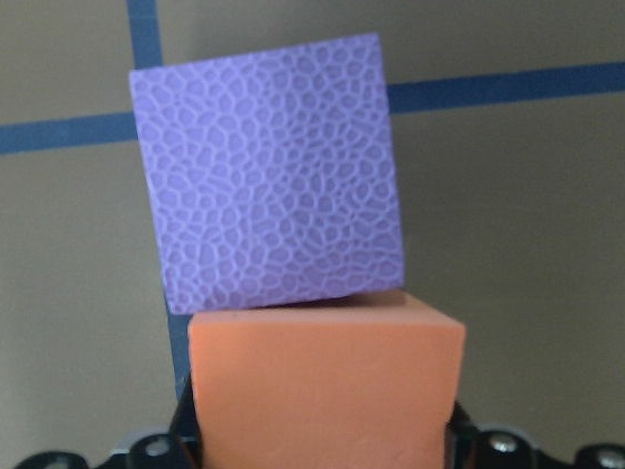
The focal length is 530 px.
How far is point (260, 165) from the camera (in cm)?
11.7
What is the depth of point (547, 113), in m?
0.18
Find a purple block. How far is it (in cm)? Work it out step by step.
Location: (266, 184)
Edges: (253, 54), (288, 302)
Apparent size = √((288 − 253)² + (302 − 54)²) = 250 px
Actual size ≈ 5.5 cm
Distance from the camera = focal length × actual size / apparent size = 530 × 5.5 / 250 = 11.7 cm
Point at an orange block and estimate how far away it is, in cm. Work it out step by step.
Location: (324, 426)
Edges: (198, 415), (449, 415)
Apparent size = 449 − 198 = 251 px
Actual size ≈ 5.8 cm
Distance from the camera = focal length × actual size / apparent size = 530 × 5.8 / 251 = 12.2 cm
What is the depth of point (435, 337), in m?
0.12
